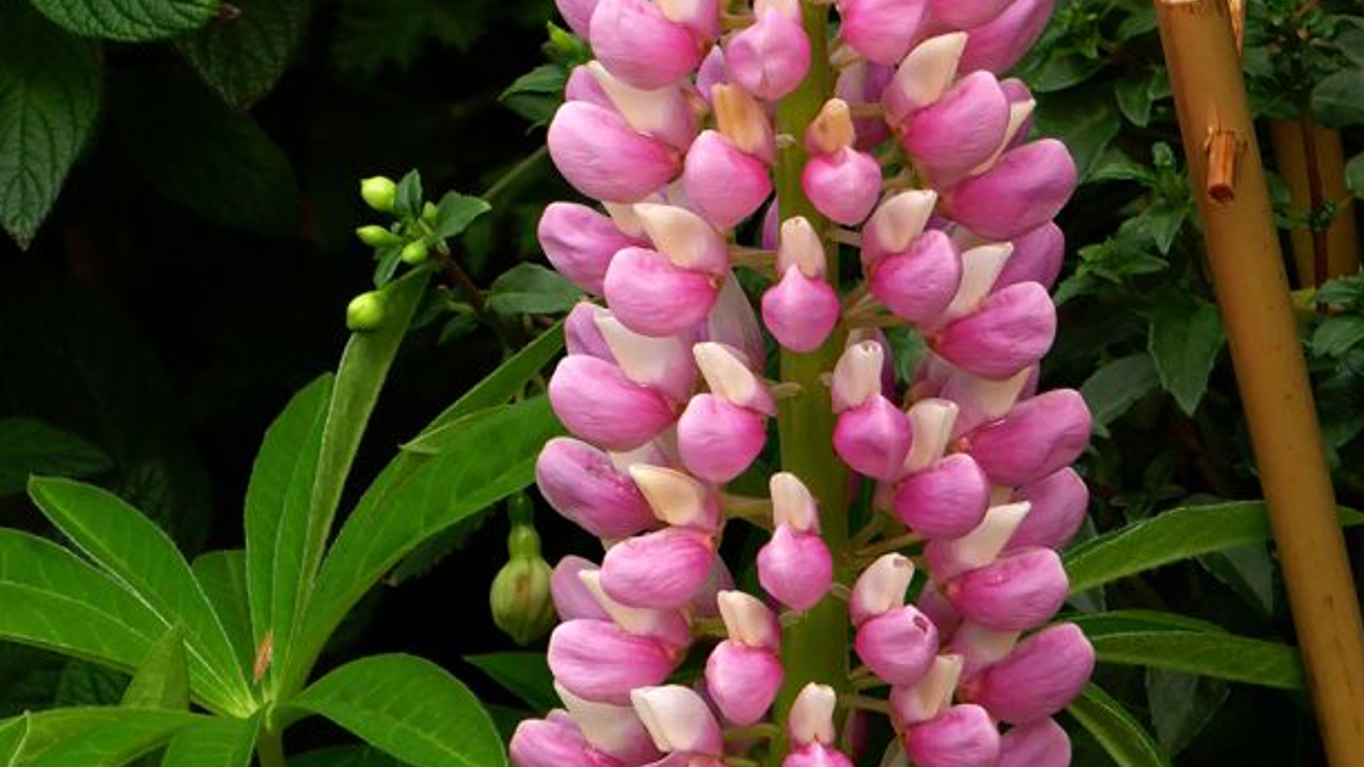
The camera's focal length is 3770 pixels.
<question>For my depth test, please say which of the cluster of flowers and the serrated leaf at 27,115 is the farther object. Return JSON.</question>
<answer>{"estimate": "serrated leaf"}</answer>
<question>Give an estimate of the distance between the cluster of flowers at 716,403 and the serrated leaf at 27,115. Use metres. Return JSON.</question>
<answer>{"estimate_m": 0.26}</answer>
